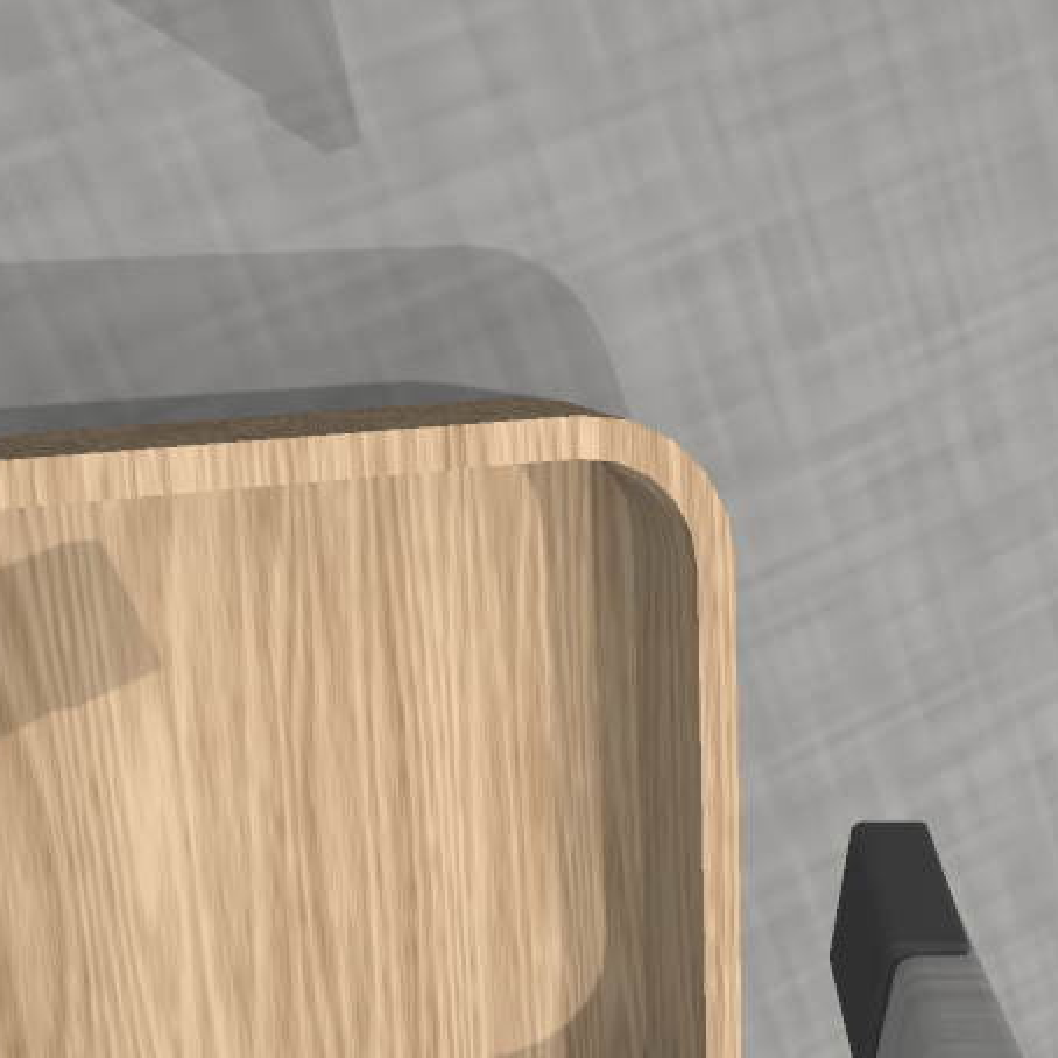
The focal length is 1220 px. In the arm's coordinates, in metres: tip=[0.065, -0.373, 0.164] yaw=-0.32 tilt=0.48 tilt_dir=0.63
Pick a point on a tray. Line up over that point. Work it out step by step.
Tray: pixel (301, 737)
Going straight down, the gripper lands at: (287, 634)
Error right in the image ≈ 0.002 m
Error up in the image ≈ -0.019 m
Image right, in the arm's axes = (cos(yaw), sin(yaw)) = (cos(-0.32), sin(-0.32)) = (0.949, -0.315)
Image up, in the arm's axes = (-sin(yaw), cos(yaw)) = (0.315, 0.949)
Move = error right * image right + error up * image up = 0.002 * (0.949, -0.315) + (-0.019) * (0.315, 0.949) = (-0.004, -0.019) m
New position = tip + move = (0.065, -0.373) + (-0.004, -0.019) = (0.061, -0.392) m
Length of the move = sqrt((-0.004)^2 + (-0.019)^2) = 0.019 m
Lined up before moving (within 0.02 m)? 0.019 < 0.02, so yes
